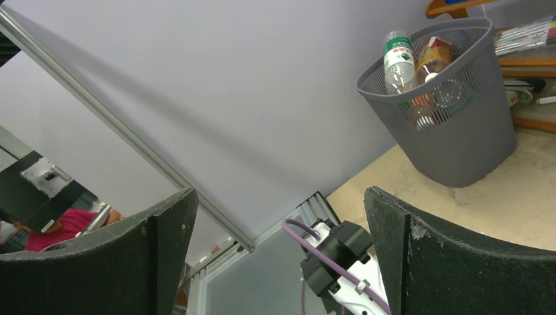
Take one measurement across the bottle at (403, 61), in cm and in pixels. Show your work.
Actual size ≈ 6.1 cm
Edges: (384, 63), (414, 61)
Size in pixels = √((414 - 384)² + (63 - 61)²) = 30 px
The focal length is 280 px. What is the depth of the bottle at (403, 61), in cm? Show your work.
Distance = focal length · actual size / size in pixels = 280 · 6.1 / 30 = 56.9 cm
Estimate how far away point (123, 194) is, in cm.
101.5
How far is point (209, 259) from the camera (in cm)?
116.3
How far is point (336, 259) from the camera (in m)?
0.324
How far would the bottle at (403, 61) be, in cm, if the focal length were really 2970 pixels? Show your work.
Distance = focal length · actual size / size in pixels = 2970 · 6.1 / 30 = 603.9 cm
